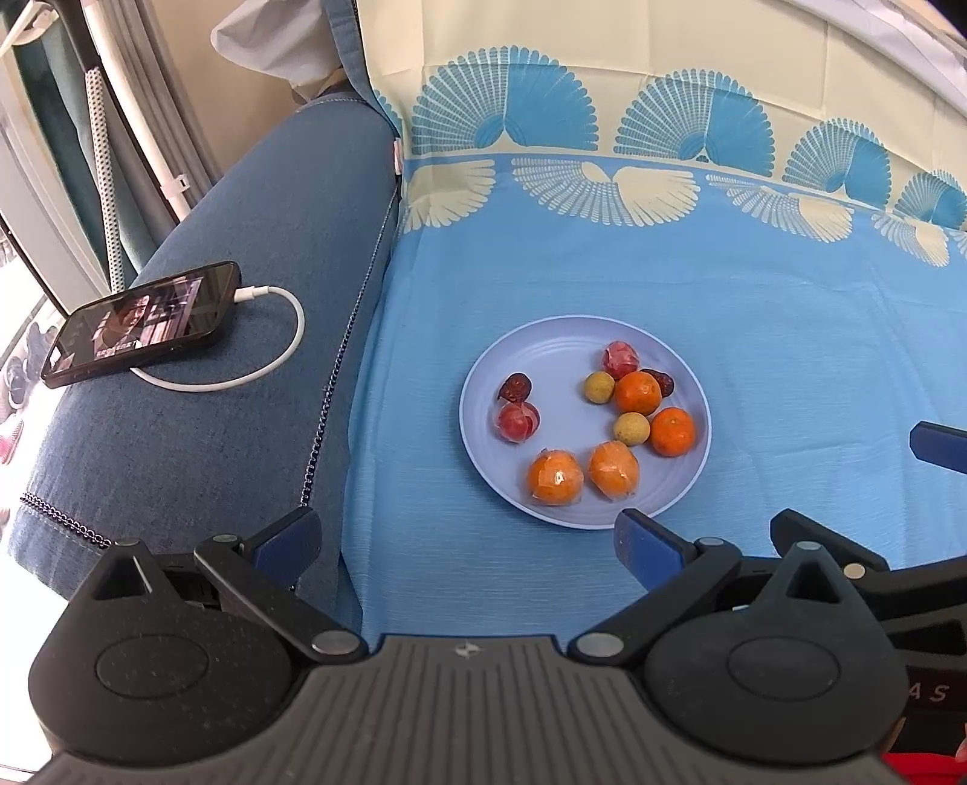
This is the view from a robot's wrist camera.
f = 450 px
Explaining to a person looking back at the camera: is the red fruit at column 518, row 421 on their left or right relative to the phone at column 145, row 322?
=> Left.
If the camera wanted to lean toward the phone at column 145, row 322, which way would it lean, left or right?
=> Left.
